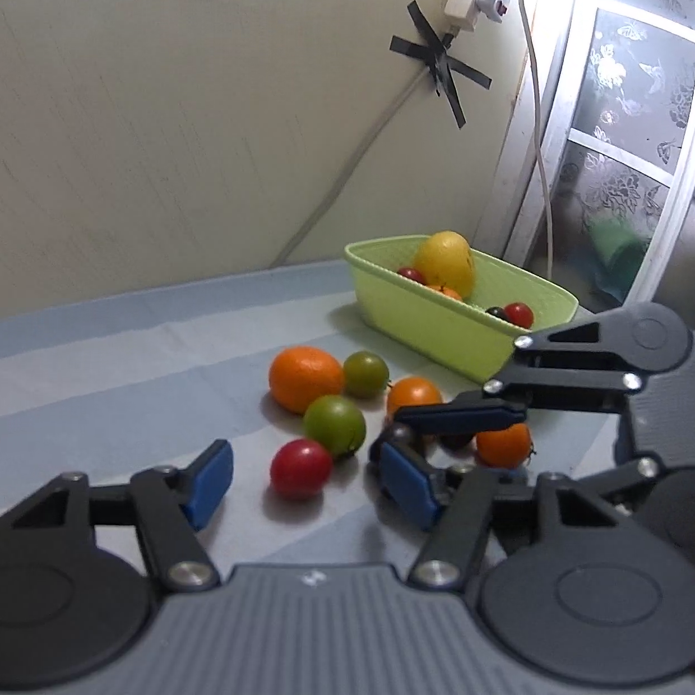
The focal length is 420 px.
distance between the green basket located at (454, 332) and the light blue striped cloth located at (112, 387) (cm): 21.0
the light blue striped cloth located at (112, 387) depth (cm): 20.6
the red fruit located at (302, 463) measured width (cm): 2.4
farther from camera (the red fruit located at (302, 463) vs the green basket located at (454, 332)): green basket
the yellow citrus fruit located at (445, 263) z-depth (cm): 34.8
